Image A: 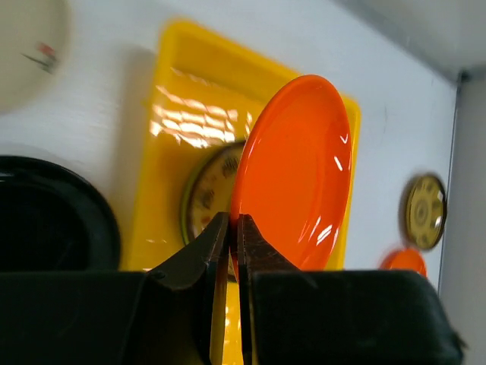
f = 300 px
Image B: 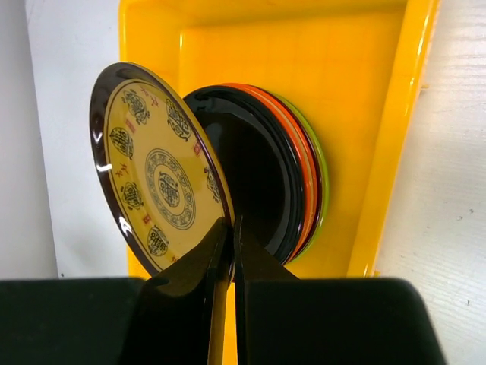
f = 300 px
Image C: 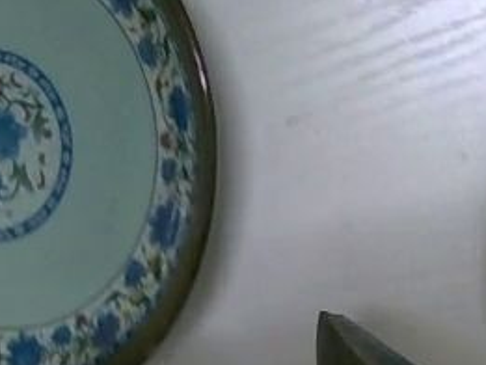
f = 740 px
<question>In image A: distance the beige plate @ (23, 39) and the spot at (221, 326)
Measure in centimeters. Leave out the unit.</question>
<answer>24.8</answer>
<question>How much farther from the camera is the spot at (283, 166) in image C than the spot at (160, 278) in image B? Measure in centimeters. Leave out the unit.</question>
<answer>10.4</answer>
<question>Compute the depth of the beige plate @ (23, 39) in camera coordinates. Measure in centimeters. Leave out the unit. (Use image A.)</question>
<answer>21.6</answer>
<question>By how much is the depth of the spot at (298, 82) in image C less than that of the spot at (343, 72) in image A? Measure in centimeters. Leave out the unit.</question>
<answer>24.9</answer>
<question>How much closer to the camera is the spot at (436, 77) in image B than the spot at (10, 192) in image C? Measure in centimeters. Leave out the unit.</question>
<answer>3.3</answer>
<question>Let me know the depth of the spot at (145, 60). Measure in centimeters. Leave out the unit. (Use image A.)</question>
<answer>27.0</answer>
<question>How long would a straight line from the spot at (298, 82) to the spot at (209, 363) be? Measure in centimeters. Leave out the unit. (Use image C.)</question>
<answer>7.5</answer>
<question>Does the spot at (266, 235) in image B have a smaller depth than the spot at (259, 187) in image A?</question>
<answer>no</answer>
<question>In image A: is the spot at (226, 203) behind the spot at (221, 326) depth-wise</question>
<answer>yes</answer>
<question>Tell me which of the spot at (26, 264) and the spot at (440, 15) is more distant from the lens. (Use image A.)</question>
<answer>spot at (440, 15)</answer>
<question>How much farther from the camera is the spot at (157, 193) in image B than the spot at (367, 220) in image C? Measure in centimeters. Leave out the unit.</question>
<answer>3.1</answer>
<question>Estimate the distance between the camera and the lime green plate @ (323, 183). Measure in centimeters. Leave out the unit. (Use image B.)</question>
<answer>19.6</answer>
